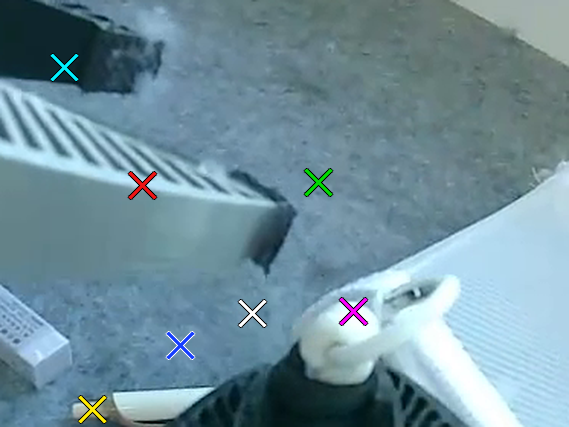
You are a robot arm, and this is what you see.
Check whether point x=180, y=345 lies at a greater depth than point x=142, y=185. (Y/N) Y.
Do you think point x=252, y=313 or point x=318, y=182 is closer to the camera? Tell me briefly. That would be point x=252, y=313.
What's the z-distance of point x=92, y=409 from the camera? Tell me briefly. Around 24 centimetres.
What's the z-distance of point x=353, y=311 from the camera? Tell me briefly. The depth is 11 centimetres.
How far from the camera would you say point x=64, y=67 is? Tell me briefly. Its depth is about 15 centimetres.
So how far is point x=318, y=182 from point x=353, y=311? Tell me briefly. I get 24 centimetres.
